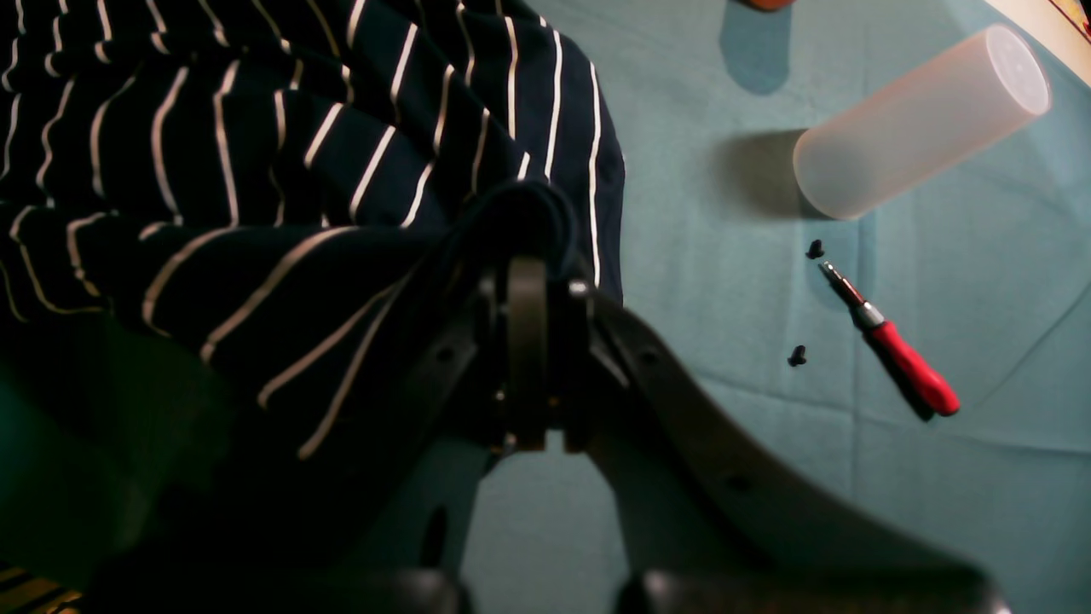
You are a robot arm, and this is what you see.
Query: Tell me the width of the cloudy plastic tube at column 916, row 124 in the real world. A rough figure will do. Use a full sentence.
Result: The width of the cloudy plastic tube at column 916, row 124 is 7 centimeters.
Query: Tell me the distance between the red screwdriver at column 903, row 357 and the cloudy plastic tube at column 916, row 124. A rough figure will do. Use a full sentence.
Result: The cloudy plastic tube at column 916, row 124 lies at a distance from the red screwdriver at column 903, row 357 of about 17 centimeters.
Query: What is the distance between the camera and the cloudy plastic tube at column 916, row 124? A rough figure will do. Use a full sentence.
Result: In this image, the depth of the cloudy plastic tube at column 916, row 124 is roughly 30 centimeters.
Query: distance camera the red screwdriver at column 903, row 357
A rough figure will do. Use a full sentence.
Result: From the lens, the red screwdriver at column 903, row 357 is about 36 centimeters away.
